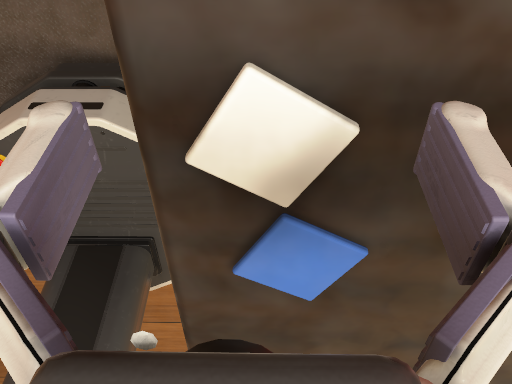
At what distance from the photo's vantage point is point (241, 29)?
15.0cm

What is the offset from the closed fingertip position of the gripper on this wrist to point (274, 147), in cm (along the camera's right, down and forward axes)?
(0.7, 0.0, 4.1)

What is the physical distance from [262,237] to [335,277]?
0.047m

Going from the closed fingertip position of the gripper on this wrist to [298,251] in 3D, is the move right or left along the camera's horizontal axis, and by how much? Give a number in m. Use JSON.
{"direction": "right", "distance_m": 0.020}

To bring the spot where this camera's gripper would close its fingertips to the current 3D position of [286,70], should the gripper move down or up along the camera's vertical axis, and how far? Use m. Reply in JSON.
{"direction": "up", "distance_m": 0.025}

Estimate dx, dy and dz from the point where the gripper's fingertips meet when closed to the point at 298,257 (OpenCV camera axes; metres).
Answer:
(0.021, 0.049, 0.089)

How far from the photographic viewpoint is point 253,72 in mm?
154

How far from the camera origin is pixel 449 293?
9.92 inches

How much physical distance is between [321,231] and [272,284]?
0.151 feet

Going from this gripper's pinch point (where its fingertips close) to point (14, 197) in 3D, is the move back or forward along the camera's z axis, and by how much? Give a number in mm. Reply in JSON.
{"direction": "back", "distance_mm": 35}

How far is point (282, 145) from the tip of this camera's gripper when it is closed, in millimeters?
41

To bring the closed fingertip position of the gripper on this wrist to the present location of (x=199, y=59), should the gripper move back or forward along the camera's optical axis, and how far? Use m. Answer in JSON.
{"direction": "forward", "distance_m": 0.022}

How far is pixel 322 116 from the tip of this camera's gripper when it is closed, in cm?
4.0

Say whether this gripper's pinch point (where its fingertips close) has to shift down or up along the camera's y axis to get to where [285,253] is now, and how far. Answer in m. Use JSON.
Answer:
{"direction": "down", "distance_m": 0.047}

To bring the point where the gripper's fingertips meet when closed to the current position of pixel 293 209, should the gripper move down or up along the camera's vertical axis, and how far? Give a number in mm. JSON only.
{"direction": "down", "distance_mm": 25}

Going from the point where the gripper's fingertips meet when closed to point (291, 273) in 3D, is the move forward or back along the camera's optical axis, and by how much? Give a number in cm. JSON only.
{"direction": "forward", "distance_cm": 9.8}

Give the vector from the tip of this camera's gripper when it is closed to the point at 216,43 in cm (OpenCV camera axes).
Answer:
(-1.3, -3.3, 1.8)

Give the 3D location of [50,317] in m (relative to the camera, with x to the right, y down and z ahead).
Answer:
(-0.035, 0.022, 0.079)

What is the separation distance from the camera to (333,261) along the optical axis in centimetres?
22.6

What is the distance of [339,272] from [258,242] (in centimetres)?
4.6
